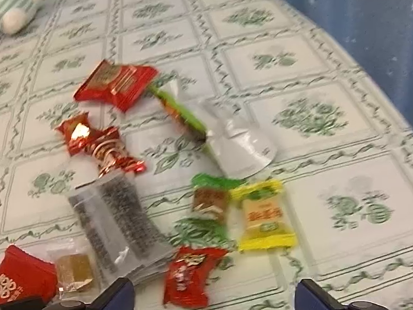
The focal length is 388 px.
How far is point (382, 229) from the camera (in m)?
0.21
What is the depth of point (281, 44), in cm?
35.2
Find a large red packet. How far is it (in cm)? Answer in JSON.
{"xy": [114, 85], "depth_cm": 31.1}
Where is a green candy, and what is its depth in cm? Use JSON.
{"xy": [210, 196], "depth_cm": 23.3}
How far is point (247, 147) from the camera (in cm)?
26.3
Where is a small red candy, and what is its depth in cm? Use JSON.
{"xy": [189, 275], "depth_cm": 19.7}
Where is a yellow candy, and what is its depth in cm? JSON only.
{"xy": [264, 216], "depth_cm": 22.0}
